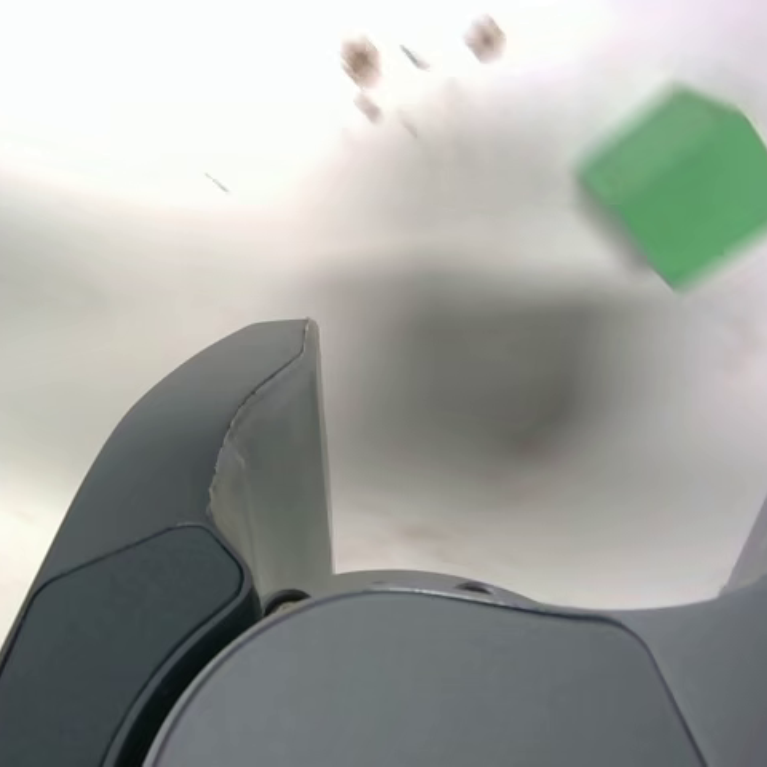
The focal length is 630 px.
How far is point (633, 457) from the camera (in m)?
0.29
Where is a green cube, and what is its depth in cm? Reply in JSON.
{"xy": [689, 179], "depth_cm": 18.0}
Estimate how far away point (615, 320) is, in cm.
25.0
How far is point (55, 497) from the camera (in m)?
0.33
